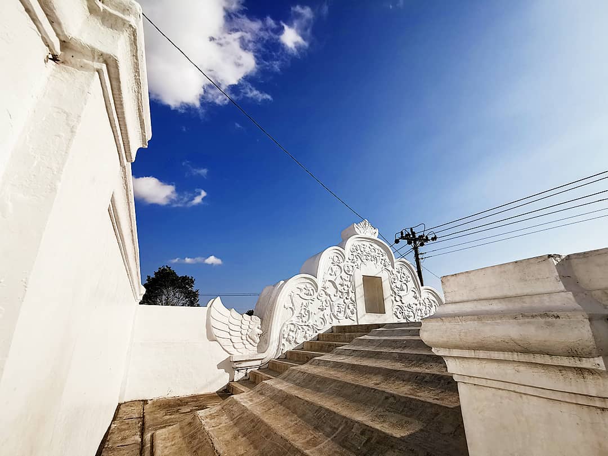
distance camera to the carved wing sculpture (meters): 4.17
